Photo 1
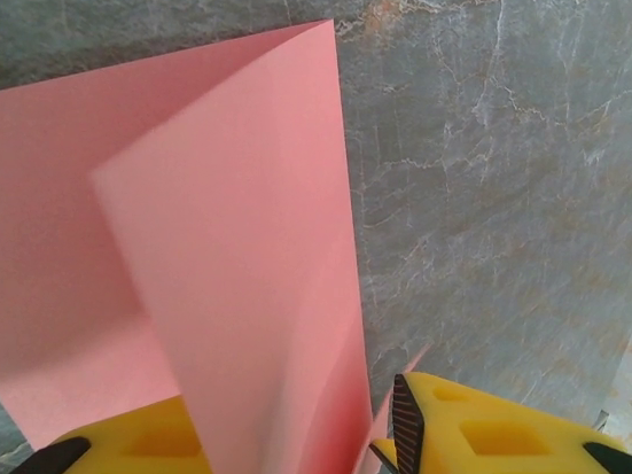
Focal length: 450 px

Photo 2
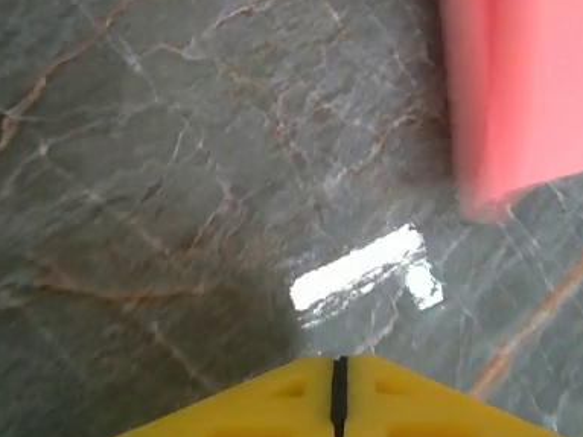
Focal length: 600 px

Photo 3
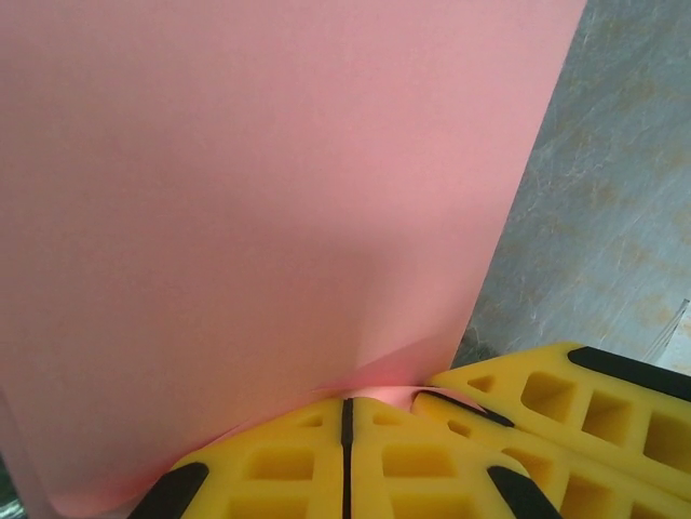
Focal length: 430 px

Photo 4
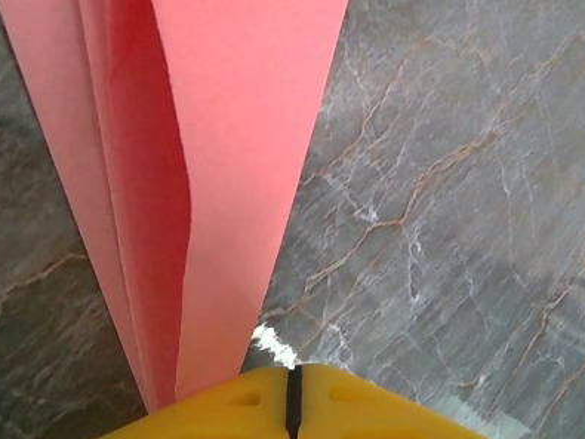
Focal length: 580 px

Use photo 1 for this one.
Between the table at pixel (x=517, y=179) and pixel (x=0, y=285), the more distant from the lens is the table at pixel (x=517, y=179).
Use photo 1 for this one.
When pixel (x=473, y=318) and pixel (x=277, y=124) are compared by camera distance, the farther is pixel (x=473, y=318).
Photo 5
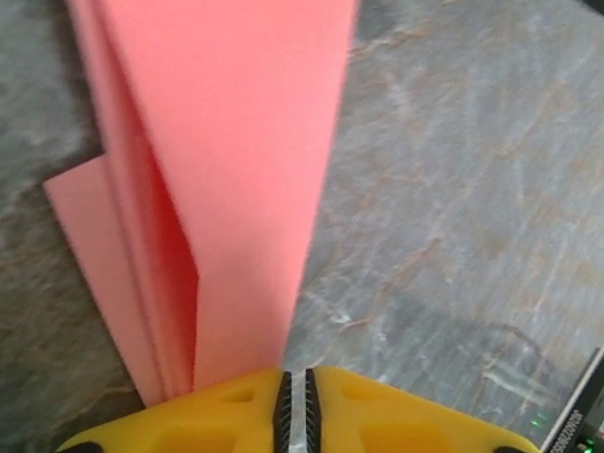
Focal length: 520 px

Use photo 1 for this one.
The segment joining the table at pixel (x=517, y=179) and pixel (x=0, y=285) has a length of 20 centimeters.
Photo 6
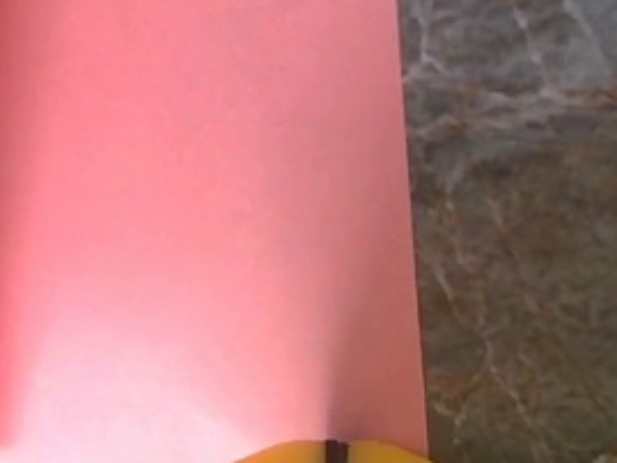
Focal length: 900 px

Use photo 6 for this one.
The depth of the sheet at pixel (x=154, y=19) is 8 centimeters.
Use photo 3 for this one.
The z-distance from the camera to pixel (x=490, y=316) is 13 centimeters.
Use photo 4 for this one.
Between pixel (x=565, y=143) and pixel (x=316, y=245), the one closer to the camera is pixel (x=316, y=245).
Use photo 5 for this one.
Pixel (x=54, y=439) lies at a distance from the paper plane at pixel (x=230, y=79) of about 5 centimeters.
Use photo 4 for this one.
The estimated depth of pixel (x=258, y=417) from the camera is 7 centimeters.
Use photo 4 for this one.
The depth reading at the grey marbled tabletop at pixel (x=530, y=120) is 13 centimeters.
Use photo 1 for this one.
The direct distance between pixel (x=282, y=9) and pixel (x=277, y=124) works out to 3 centimeters.
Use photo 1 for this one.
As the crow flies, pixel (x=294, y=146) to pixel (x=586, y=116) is 20 centimeters.
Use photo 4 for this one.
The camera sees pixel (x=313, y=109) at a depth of 8 centimeters.
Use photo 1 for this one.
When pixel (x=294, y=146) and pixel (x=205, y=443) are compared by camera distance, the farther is pixel (x=294, y=146).
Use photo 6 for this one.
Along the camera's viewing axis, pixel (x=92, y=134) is 9 centimeters out.
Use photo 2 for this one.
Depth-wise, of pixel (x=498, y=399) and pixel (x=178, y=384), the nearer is pixel (x=178, y=384).
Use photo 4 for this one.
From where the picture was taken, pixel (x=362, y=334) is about 12 centimeters away.
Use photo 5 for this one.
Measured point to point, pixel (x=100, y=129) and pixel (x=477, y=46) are 9 centimeters apart.
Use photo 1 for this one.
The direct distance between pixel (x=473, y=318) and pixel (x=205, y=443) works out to 19 centimeters.
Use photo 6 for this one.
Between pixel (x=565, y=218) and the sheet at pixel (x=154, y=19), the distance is 4 centimeters.
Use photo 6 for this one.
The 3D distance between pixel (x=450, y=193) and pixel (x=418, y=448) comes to 3 centimeters.
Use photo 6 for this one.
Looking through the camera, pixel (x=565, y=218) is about 7 centimeters away.
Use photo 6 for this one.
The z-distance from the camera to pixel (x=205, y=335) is 10 centimeters.
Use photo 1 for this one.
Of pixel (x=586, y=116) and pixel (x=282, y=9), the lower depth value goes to pixel (x=282, y=9).
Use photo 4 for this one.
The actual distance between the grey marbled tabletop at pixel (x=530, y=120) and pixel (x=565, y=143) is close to 2 centimeters.
